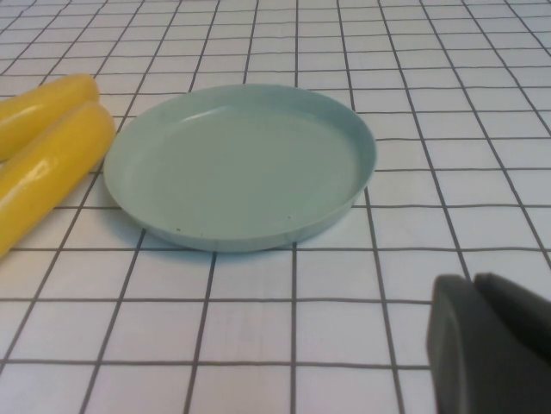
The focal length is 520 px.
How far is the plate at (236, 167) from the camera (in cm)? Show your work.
Actual size ≈ 18.8 cm
Edges: (104, 168), (374, 168)
Apparent size = 374 - 104 = 270 px
Distance = focal length · actual size / apparent size = 520 · 18.8 / 270 = 36.2 cm
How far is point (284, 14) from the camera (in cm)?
62.9
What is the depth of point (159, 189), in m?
0.374
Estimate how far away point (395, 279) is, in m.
0.307
